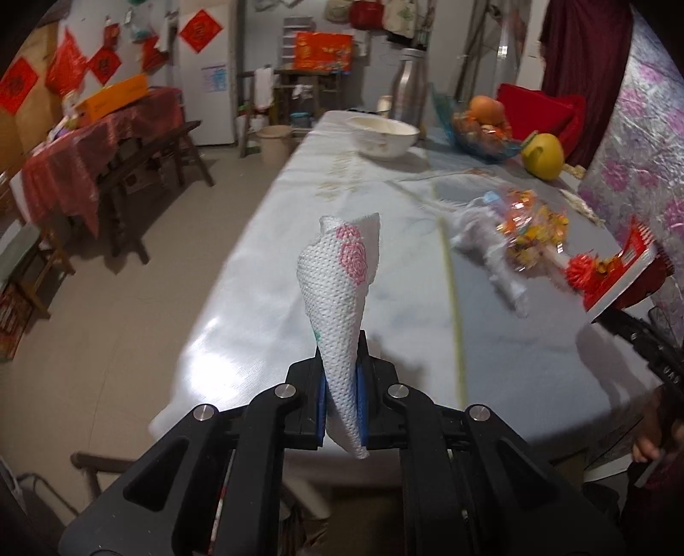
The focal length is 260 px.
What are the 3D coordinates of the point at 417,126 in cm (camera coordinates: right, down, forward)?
(14.5, -29.1, 44.7)

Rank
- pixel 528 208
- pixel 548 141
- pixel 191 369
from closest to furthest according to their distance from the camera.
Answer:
pixel 191 369
pixel 528 208
pixel 548 141

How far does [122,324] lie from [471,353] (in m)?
1.24

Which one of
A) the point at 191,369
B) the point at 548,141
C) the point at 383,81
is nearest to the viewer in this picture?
the point at 191,369

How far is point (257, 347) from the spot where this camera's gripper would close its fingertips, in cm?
6.6

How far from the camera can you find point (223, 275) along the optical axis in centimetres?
20.3

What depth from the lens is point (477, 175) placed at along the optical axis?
40.9 centimetres

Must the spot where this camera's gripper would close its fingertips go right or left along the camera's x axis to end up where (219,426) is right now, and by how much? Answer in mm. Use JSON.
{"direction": "left", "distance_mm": 37}

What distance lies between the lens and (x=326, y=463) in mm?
133

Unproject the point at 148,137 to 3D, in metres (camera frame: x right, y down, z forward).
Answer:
(-1.111, -0.784, 1.040)

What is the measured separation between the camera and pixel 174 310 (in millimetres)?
916

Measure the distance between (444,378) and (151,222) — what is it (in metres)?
1.70

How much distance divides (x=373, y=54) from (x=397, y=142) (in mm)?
2080

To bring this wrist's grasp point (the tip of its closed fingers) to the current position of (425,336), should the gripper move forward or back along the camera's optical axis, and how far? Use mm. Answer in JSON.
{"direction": "forward", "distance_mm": 51}

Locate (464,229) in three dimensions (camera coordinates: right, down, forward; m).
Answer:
(0.115, -0.043, 0.230)

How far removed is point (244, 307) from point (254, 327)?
20 mm

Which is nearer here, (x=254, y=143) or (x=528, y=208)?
(x=528, y=208)

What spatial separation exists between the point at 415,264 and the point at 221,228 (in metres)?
1.29

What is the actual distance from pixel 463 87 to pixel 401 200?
7.112 ft

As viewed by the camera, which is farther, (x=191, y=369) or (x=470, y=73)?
(x=470, y=73)

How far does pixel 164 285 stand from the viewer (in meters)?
0.99

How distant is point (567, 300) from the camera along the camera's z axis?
0.23 metres

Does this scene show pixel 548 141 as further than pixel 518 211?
Yes

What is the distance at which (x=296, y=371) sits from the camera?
0.09m

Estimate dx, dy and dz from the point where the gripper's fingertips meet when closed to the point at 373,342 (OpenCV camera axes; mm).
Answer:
(21, 11, 44)

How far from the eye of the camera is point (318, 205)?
279 millimetres

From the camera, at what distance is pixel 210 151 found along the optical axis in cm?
196.0
